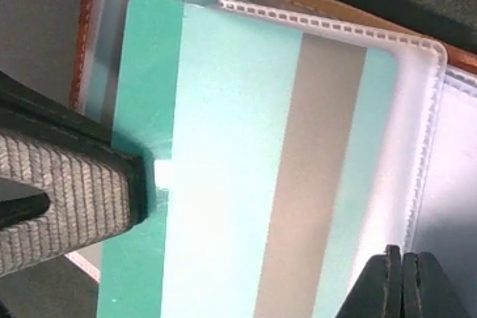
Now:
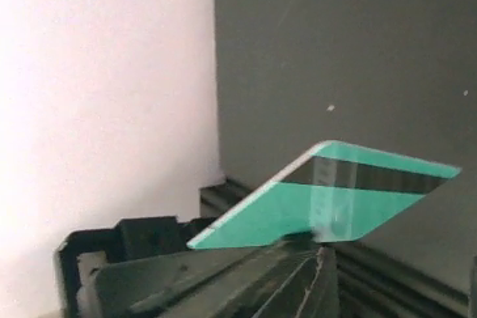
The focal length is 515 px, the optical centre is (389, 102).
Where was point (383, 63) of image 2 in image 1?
out of view
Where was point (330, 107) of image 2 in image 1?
out of view
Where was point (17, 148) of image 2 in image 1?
out of view
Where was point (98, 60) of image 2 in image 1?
out of view
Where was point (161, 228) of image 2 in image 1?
out of view
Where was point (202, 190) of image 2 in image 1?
out of view
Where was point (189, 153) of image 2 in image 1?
out of view
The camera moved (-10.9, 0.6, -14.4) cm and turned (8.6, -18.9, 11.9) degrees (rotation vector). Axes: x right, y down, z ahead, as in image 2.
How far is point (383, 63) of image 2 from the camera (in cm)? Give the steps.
In image 1: out of view, so can't triangulate
Estimated depth ≈ 40.5 cm
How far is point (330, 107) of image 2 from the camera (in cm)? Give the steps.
In image 1: out of view, so can't triangulate
Estimated depth ≈ 46.4 cm
